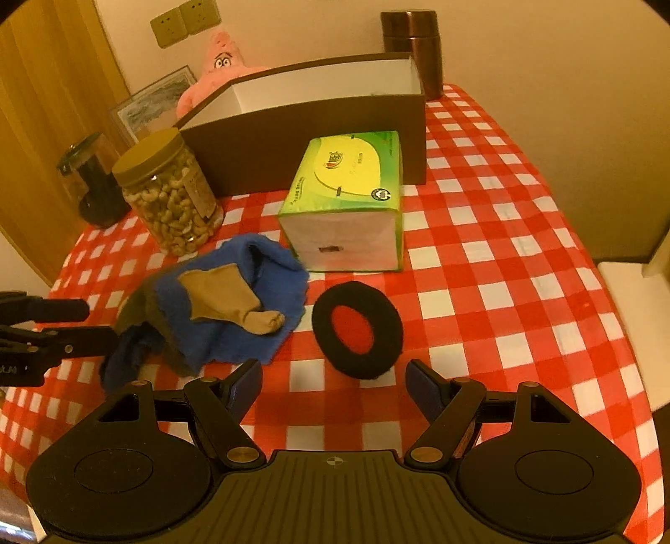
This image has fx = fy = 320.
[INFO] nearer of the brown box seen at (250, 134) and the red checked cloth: The red checked cloth
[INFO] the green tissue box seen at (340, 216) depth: 23.8 centimetres
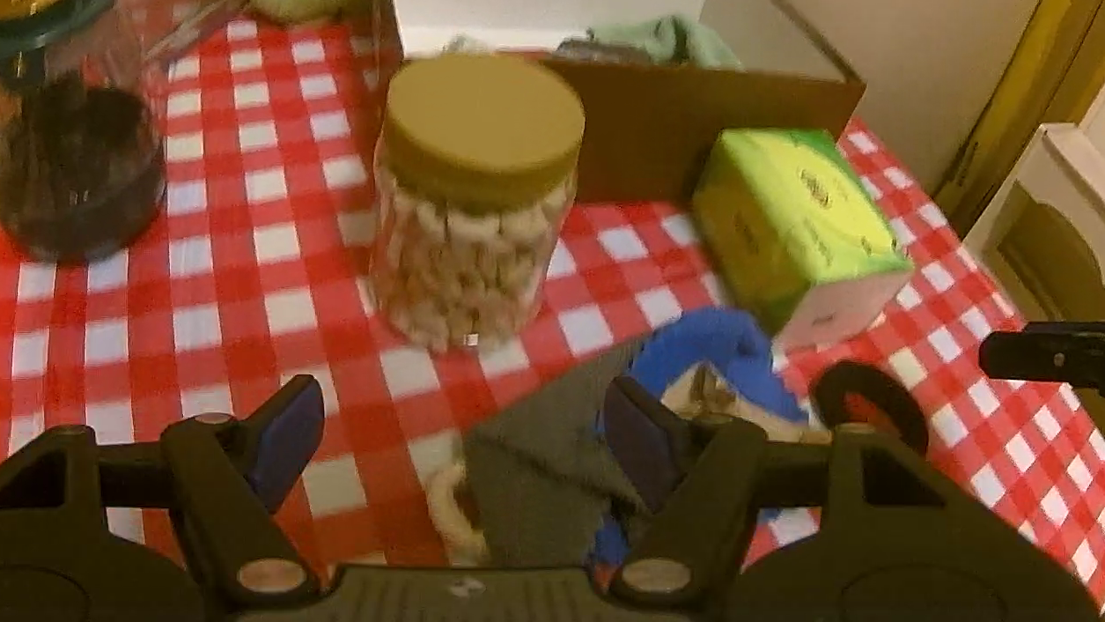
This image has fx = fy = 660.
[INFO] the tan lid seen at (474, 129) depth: 28.4 centimetres
